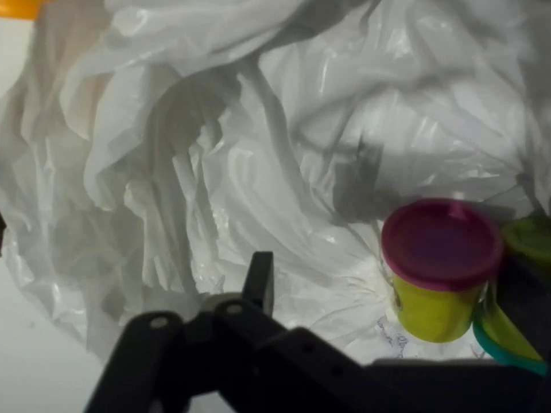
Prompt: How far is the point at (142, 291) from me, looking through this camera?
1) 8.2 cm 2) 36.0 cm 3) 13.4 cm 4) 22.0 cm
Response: 4

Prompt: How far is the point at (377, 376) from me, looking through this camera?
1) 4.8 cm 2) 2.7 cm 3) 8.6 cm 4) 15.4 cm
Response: 3

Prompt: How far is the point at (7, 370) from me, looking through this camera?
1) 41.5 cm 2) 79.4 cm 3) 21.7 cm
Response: 1

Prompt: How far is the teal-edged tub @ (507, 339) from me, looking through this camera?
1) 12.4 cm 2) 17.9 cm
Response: 2

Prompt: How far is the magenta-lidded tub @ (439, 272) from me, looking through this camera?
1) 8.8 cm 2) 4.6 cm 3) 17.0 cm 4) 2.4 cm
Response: 3

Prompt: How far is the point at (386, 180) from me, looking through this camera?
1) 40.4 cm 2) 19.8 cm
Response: 2

